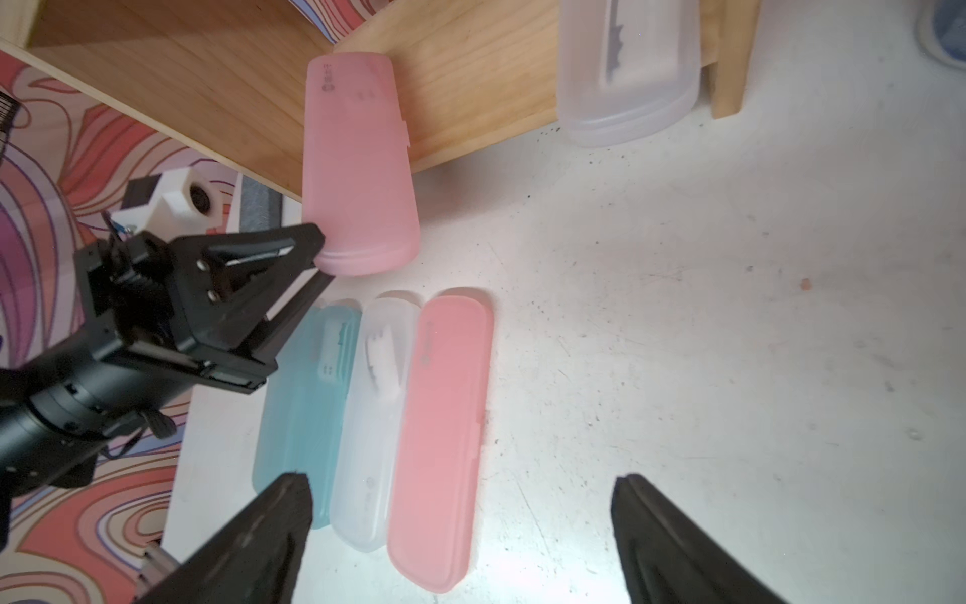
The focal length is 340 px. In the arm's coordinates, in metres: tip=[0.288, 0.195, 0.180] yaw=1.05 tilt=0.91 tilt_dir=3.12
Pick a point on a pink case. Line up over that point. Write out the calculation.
Pink case: at (437, 464)
Where the gripper would land: (599, 449)
Offset right in the picture ≈ -0.129 m
Offset up in the picture ≈ -0.018 m
Picture right, in the arm's axes = (cos(yaw), sin(yaw)) = (cos(1.05), sin(1.05)) = (0.498, 0.867)
Picture up, in the arm's axes = (-sin(yaw), cos(yaw)) = (-0.867, 0.498)
Move = offset right × picture right + offset up × picture up = -0.129 × (0.498, 0.867) + (-0.018) × (-0.867, 0.498) = (-0.049, -0.121) m
Goal = tip + move = (0.288, 0.195) + (-0.049, -0.121) = (0.239, 0.074) m
Distance to move = √((-0.049)² + (-0.121)²) = 0.131 m
Lined up before moving (within 0.02 m)? 0.131 ≥ 0.02, so no
